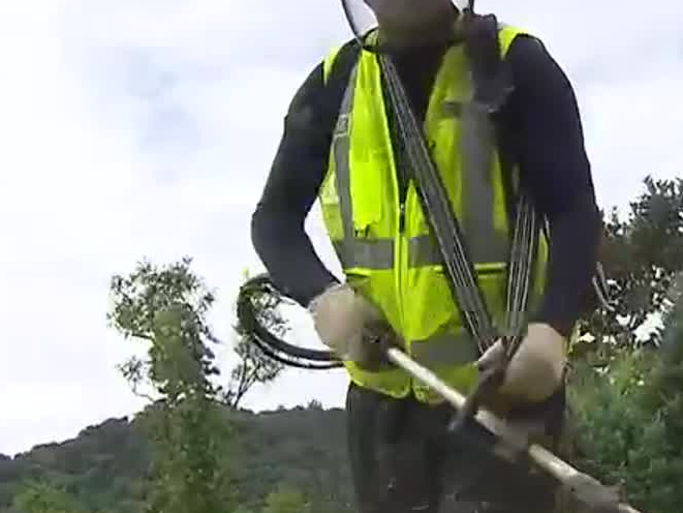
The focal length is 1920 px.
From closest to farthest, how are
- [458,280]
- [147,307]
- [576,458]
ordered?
1. [458,280]
2. [576,458]
3. [147,307]

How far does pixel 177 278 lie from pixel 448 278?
153cm

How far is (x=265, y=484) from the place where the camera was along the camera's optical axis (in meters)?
4.26

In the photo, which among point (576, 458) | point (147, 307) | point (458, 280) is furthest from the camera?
point (147, 307)

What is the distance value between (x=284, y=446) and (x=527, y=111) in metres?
1.40

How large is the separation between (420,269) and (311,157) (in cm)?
33

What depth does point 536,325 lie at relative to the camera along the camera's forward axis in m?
2.62

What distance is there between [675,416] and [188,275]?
3.56 ft

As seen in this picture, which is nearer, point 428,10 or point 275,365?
point 428,10

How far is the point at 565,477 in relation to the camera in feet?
8.13

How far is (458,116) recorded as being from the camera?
2758 millimetres

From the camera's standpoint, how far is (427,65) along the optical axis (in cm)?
280

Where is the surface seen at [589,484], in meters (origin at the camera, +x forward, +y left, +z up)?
(2.45, -0.32, -0.29)

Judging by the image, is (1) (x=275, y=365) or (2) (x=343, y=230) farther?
(1) (x=275, y=365)

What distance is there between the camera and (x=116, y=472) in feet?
14.3

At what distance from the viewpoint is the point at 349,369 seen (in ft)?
9.19

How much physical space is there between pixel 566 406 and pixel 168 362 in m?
1.48

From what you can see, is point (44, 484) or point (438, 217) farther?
point (44, 484)

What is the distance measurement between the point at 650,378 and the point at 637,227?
44 centimetres

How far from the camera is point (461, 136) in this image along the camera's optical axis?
108 inches

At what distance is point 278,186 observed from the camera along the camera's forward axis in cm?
297

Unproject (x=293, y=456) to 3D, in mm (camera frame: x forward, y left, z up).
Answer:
(3917, 96, -406)

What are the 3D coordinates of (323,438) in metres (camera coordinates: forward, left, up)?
(3.56, 0.03, -0.33)
